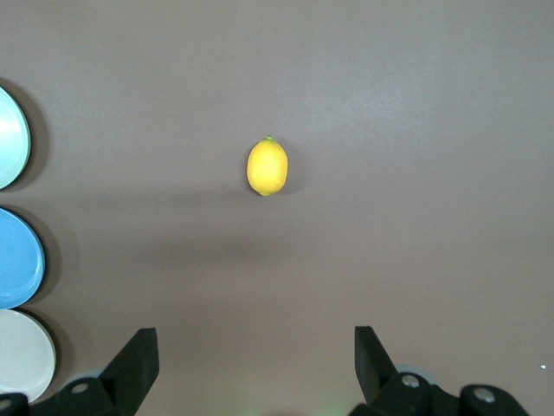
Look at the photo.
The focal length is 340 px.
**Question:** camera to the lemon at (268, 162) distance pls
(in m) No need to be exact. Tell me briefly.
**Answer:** Around 0.52 m.

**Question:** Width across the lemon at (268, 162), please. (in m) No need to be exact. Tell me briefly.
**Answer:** Probably around 0.07 m.

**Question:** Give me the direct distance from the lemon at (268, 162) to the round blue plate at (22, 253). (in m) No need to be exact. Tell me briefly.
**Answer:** approx 0.47 m

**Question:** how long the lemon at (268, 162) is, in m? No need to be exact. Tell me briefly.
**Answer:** 0.09 m, roughly.

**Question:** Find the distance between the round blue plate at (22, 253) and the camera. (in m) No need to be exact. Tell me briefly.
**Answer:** About 0.59 m from the camera.

